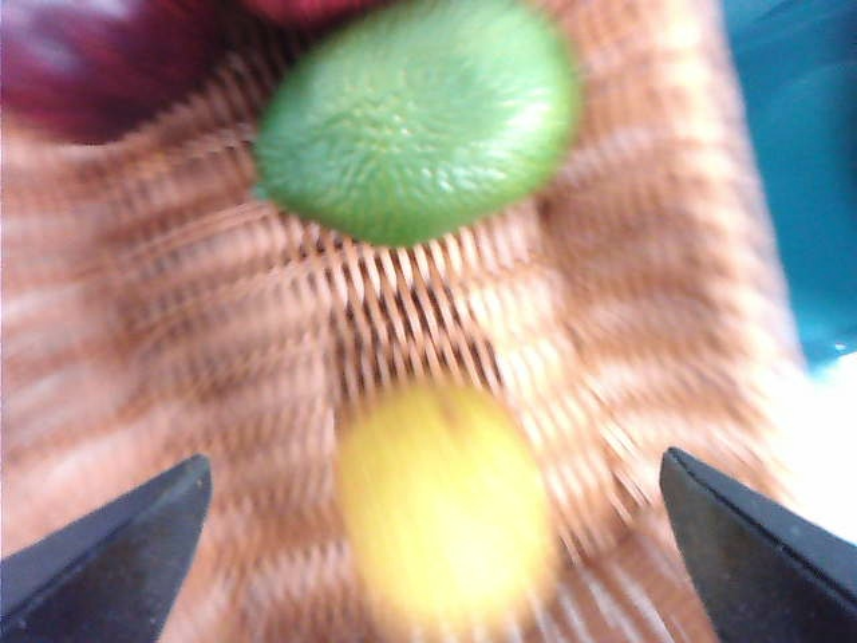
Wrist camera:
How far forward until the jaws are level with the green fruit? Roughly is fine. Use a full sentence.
The fingertips would draw even with the green fruit after a forward move of 5 centimetres.
